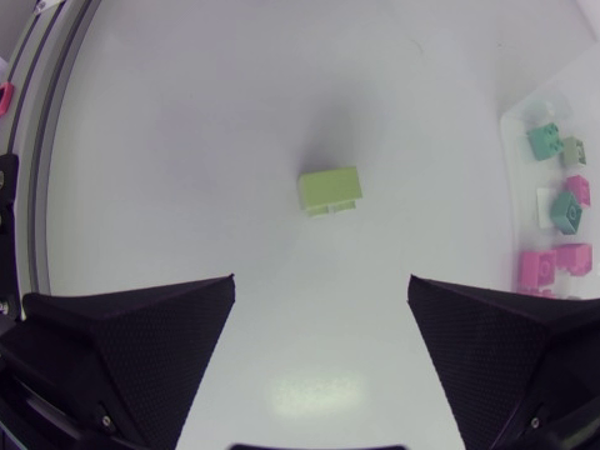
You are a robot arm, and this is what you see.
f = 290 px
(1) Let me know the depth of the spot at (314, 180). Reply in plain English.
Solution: Depth: 15.2 cm.
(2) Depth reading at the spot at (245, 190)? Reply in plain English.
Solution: Around 18.0 cm.
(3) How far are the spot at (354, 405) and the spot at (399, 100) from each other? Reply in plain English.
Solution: Close to 23.6 cm.
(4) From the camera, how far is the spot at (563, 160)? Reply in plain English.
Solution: 20.3 cm, roughly.
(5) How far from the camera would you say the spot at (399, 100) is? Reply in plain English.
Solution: Depth: 19.1 cm.
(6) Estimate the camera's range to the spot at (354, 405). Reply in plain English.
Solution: It's about 18.3 cm away.
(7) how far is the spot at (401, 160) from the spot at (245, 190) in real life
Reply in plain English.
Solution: roughly 11.1 cm
